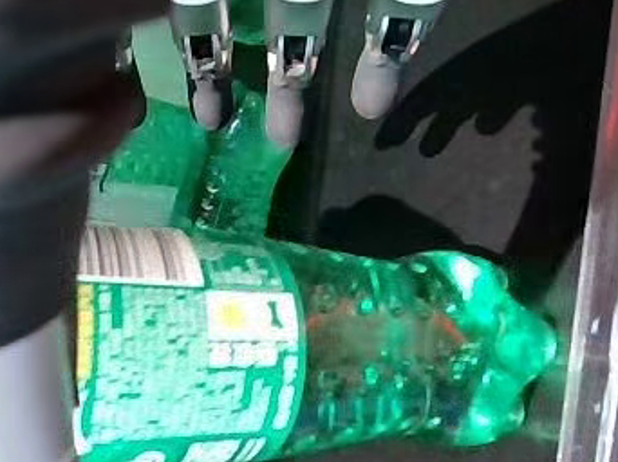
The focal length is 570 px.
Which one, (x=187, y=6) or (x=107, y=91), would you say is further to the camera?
(x=187, y=6)

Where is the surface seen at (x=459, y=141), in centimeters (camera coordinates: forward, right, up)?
(27.0, 6.4, 3.9)

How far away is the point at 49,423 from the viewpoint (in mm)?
71

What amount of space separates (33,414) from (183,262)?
6.5cm

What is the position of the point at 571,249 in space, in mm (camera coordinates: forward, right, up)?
(228, 93, -7)

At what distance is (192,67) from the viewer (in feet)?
0.55

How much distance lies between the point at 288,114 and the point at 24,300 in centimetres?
13.1

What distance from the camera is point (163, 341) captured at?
0.395 feet

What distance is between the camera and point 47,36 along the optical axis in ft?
0.15

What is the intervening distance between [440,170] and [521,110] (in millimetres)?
42

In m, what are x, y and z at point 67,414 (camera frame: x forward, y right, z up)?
(0.075, -0.034, -0.026)

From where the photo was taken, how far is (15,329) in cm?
6.1

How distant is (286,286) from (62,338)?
0.08 meters

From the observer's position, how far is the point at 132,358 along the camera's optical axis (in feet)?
0.38

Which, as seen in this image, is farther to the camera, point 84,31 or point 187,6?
point 187,6

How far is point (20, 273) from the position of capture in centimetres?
5.8

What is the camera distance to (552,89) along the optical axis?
0.24 meters

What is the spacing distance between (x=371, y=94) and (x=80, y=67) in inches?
5.06

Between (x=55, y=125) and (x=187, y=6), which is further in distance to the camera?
(x=187, y=6)

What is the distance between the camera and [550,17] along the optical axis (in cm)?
24.1
